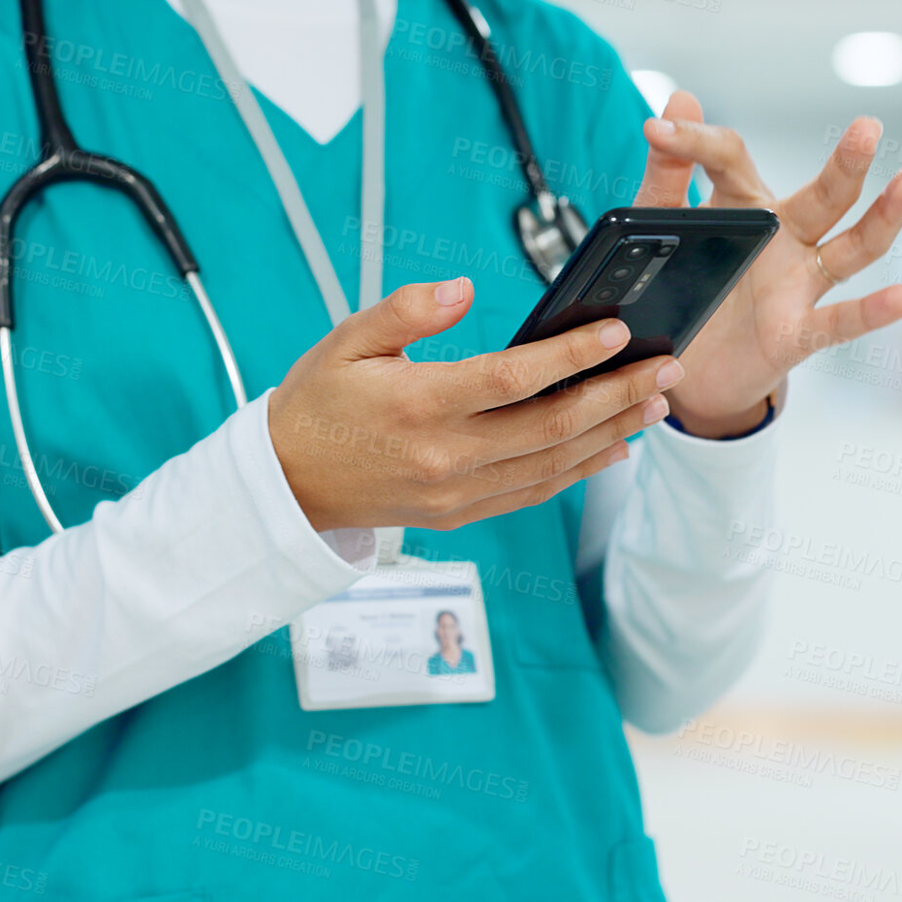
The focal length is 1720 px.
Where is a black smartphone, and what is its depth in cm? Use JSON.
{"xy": [649, 277], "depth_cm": 69.2}
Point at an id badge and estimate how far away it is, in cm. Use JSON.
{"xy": [396, 640], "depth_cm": 82.6}
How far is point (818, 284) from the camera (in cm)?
81.1
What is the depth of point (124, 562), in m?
0.71
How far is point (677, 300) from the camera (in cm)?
71.2
